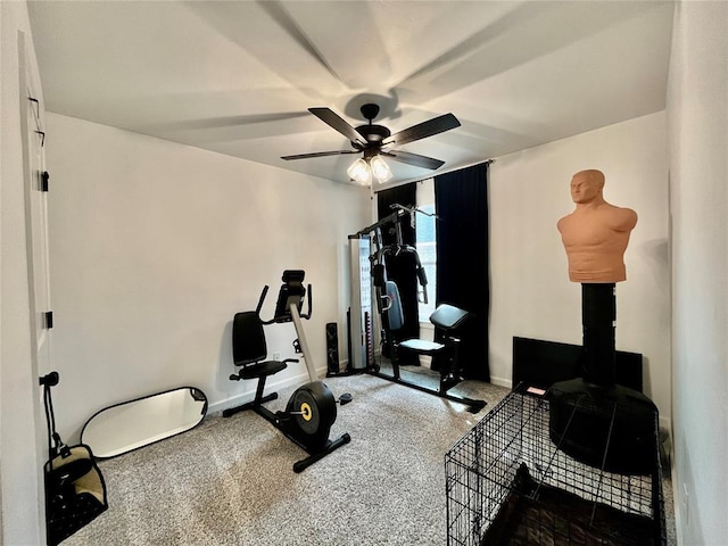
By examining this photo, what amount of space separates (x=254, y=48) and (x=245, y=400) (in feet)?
10.1

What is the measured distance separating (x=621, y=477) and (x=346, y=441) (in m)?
1.83

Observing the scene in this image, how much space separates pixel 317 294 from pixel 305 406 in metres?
1.78

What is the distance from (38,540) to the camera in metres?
1.13

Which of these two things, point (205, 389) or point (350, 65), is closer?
point (350, 65)

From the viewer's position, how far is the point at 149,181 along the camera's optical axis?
264 cm

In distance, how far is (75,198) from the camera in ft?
7.56

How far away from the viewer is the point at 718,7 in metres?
0.68

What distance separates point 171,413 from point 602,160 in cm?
446

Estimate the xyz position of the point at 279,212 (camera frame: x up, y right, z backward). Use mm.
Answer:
(717, -999, -3555)

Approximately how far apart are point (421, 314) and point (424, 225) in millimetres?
1237

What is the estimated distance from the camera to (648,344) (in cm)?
254

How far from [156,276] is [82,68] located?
5.11 ft

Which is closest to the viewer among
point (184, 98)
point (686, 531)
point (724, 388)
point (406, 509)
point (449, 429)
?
point (724, 388)

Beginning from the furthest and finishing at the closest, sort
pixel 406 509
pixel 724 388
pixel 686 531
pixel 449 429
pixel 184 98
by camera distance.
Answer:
pixel 449 429
pixel 184 98
pixel 406 509
pixel 686 531
pixel 724 388

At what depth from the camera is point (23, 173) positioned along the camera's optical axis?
45.8 inches

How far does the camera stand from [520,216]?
10.6 feet

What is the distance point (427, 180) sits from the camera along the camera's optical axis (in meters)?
4.02

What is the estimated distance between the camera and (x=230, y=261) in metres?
3.15

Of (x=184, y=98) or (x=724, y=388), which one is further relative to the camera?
(x=184, y=98)

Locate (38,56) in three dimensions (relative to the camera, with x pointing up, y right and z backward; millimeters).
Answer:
(1159, -1742, -1612)

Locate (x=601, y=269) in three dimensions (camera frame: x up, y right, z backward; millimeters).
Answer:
(27, 1602, -2037)
